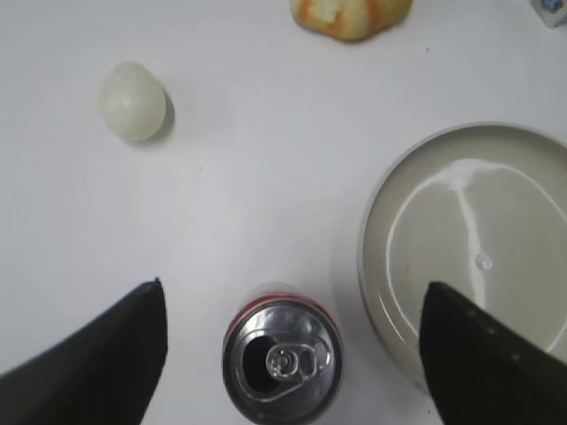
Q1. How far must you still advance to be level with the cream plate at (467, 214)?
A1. 21.4cm

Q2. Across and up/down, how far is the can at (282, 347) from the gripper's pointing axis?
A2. left by 0.3cm / down by 5.7cm

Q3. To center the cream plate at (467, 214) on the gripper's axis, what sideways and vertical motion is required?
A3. right by 14.0cm / down by 6.2cm

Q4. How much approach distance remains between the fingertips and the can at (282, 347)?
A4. 5.4cm

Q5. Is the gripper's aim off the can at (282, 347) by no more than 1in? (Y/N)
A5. N

